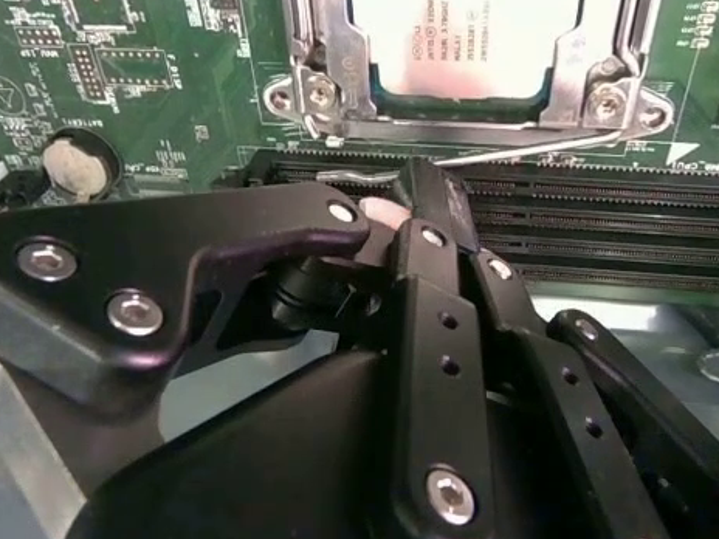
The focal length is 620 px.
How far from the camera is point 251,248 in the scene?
3.68 inches

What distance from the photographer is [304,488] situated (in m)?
0.066

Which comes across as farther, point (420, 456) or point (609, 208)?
point (609, 208)

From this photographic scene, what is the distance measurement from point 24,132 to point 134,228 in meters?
0.133

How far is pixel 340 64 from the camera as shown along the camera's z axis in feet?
0.482

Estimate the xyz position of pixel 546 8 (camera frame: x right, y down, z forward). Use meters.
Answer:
(0.041, -0.057, 0.128)

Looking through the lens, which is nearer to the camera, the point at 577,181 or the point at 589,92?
the point at 589,92

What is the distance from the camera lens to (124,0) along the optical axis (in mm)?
153

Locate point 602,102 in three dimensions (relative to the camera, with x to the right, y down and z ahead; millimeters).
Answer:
(58, -40, 142)

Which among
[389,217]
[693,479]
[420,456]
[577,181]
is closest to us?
[420,456]

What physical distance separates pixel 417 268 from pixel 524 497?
43mm

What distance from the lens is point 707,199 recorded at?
0.156m

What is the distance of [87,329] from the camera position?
68 mm

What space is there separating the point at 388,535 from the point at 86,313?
40mm

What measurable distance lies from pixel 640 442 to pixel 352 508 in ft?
0.190

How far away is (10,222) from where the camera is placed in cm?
7.5

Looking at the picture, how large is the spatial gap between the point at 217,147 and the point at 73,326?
4.69 inches

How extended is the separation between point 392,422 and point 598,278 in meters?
0.130

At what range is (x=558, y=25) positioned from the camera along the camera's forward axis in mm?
131

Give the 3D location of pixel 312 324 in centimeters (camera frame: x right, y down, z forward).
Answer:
(-0.9, 1.0, 11.4)

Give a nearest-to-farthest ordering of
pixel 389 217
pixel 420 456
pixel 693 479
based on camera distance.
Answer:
pixel 420 456
pixel 693 479
pixel 389 217

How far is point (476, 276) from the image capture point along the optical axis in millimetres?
119

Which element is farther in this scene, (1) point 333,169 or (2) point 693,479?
(1) point 333,169
